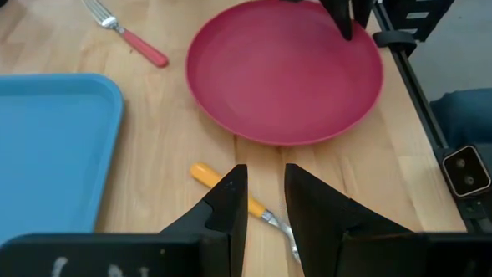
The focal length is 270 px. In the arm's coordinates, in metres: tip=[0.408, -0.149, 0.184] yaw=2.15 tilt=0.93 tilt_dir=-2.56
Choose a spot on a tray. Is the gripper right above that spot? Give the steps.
Tray: at (47, 117)
Going straight down, the gripper lands at: (253, 255)
Gap right in the picture ≈ -0.268 m
Gap up in the picture ≈ 0.164 m
Picture right, in the arm's axes = (cos(yaw), sin(yaw)) = (cos(2.15), sin(2.15)) = (-0.547, 0.837)
Picture up, in the arm's axes = (-sin(yaw), cos(yaw)) = (-0.837, -0.547)
Move = gap right * picture right + gap up * picture up = -0.268 * (-0.547, 0.837) + 0.164 * (-0.837, -0.547) = (0.009, -0.314) m
New position = tip + move = (0.408, -0.149) + (0.009, -0.314) = (0.417, -0.463) m
Distance to move = sqrt(0.009^2 + (-0.314)^2) = 0.314 m
Lined up (within 0.02 m)? 0.314 >= 0.02, so no
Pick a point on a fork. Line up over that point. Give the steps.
Fork: at (108, 21)
Going straight down, the gripper lands at: (253, 255)
Gap right in the picture ≈ -0.230 m
Gap up in the picture ≈ 0.345 m
Picture right, in the arm's axes = (cos(yaw), sin(yaw)) = (cos(2.15), sin(2.15)) = (-0.547, 0.837)
Picture up, in the arm's axes = (-sin(yaw), cos(yaw)) = (-0.837, -0.547)
Move = gap right * picture right + gap up * picture up = -0.230 * (-0.547, 0.837) + 0.345 * (-0.837, -0.547) = (-0.163, -0.381) m
New position = tip + move = (0.408, -0.149) + (-0.163, -0.381) = (0.245, -0.530) m
Distance to move = sqrt((-0.163)^2 + (-0.381)^2) = 0.414 m
Lined up before the move (within 0.02 m)? 0.414 >= 0.02, so no
